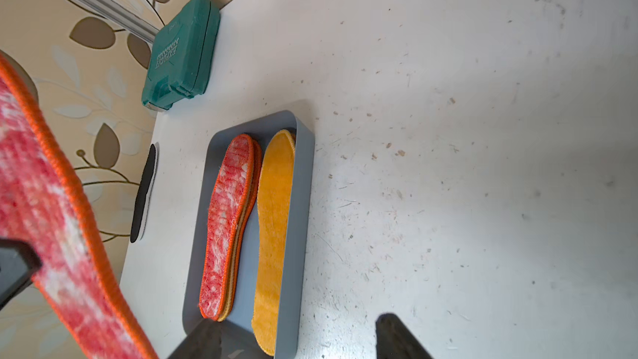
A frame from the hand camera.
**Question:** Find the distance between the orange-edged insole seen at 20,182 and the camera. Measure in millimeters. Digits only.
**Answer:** 129

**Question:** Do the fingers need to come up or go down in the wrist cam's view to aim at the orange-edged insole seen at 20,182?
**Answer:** up

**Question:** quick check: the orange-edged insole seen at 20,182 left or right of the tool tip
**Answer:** left

